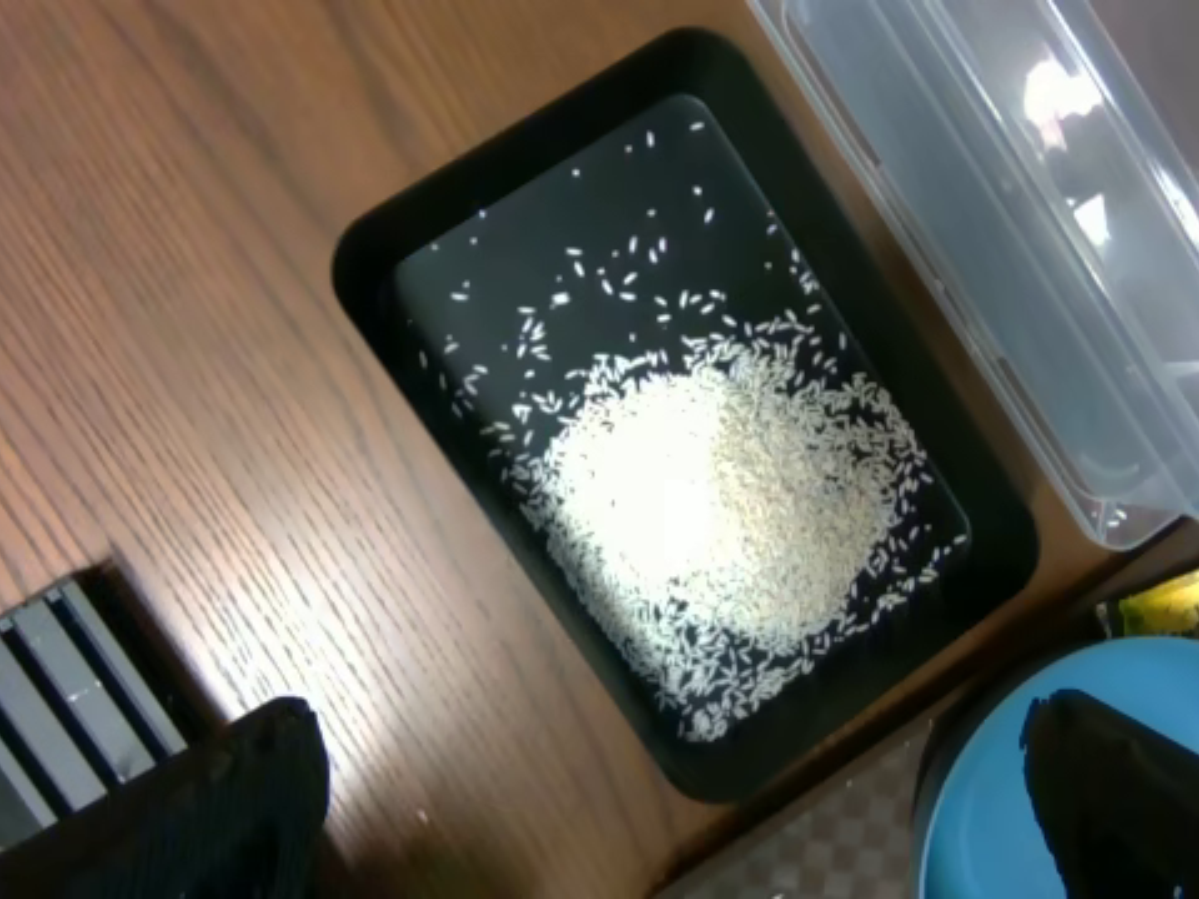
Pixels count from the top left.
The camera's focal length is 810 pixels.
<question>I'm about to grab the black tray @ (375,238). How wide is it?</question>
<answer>0.199m</answer>
